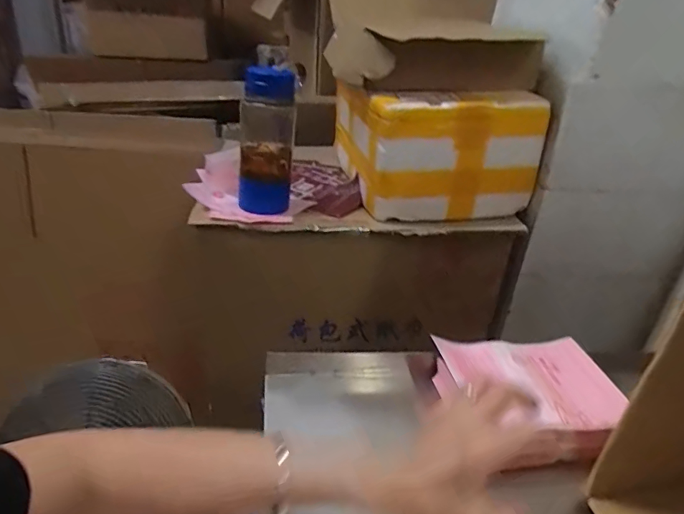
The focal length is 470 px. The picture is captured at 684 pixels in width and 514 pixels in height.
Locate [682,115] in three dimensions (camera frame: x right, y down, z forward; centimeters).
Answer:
(49.4, -20.6, 68.9)

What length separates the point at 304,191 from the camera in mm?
818

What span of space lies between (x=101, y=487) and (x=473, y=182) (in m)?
0.596

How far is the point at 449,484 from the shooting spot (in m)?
0.329

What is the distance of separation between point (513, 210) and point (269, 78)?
41.9 cm

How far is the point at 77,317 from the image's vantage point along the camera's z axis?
112.4 cm

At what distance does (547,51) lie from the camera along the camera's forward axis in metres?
0.685

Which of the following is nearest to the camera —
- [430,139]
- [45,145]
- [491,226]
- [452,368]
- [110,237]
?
[452,368]

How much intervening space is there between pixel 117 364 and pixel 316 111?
68.9cm

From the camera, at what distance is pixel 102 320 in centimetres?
115.5

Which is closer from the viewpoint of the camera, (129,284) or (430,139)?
(430,139)

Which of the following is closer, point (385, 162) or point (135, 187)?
point (385, 162)

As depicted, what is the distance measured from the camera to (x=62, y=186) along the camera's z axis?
0.975 m

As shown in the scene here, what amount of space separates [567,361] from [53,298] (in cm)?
107.6

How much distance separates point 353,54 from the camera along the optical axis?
1047 millimetres

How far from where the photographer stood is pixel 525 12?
0.774m

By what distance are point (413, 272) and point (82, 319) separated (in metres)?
0.835

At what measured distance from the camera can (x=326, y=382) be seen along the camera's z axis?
1.811 feet

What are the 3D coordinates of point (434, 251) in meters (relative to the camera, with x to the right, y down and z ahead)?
(0.143, -0.008, 0.733)

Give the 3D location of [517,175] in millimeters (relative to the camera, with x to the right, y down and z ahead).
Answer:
(264, -123, 713)

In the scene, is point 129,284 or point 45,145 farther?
point 129,284

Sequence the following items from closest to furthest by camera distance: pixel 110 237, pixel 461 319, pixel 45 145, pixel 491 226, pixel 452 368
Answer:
pixel 452 368, pixel 491 226, pixel 461 319, pixel 45 145, pixel 110 237
